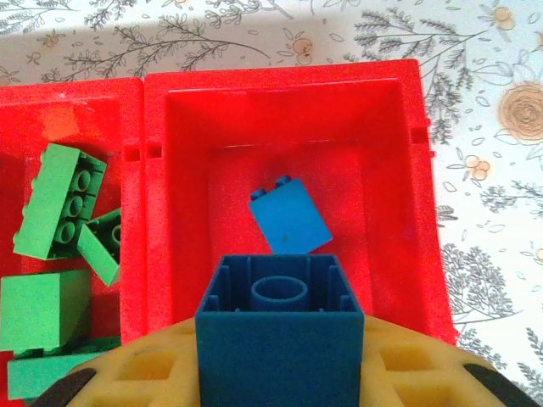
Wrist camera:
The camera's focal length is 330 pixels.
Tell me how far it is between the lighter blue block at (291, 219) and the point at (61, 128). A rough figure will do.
13 centimetres

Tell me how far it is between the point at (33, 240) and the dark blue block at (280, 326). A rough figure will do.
18 centimetres

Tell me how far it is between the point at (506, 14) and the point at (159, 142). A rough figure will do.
25 centimetres

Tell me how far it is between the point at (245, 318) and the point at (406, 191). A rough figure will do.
10 centimetres

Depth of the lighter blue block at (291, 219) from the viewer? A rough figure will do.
18 centimetres

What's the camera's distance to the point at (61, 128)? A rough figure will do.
17 centimetres

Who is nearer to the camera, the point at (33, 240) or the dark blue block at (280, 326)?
The dark blue block at (280, 326)

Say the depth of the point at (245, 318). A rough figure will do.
6 centimetres

